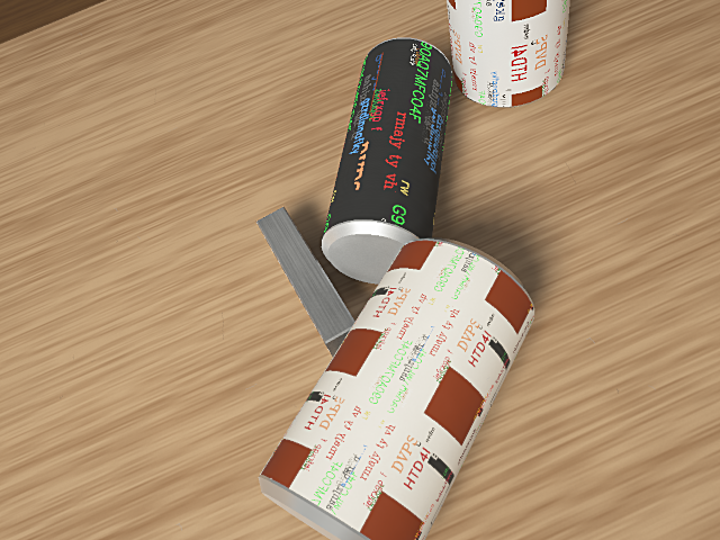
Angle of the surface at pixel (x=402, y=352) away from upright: 87°
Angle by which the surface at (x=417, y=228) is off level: 59°
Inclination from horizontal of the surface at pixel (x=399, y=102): 13°
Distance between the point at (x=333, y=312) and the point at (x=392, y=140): 9.0 cm
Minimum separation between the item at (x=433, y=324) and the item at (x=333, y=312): 0.6 cm
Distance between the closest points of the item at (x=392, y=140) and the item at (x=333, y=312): 0.4 cm
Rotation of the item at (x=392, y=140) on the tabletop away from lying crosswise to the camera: 80°
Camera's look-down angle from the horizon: 56°
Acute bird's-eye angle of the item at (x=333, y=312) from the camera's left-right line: 62°
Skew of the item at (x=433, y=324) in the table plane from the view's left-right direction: 59°
